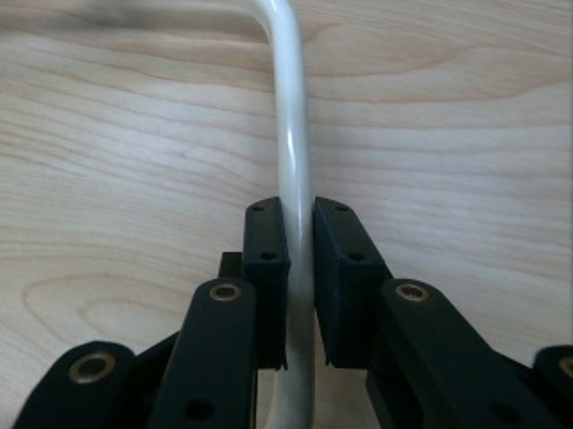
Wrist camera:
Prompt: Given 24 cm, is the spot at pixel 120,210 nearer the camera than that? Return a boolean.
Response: True

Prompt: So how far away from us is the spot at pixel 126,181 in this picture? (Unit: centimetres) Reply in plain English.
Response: Along the camera's viewing axis, the spot at pixel 126,181 is 13.6 cm out.

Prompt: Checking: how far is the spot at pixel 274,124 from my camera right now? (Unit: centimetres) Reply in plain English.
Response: As far as I can tell, the spot at pixel 274,124 is 14.4 cm from the camera.

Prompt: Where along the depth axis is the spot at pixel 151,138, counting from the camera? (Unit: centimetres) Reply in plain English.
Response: The distance between the camera and the spot at pixel 151,138 comes out to 14.1 cm.

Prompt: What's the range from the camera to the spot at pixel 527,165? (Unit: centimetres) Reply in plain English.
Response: The depth of the spot at pixel 527,165 is 14.1 cm.

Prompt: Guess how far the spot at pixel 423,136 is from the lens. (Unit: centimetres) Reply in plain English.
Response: The range from the camera to the spot at pixel 423,136 is 14.3 cm.

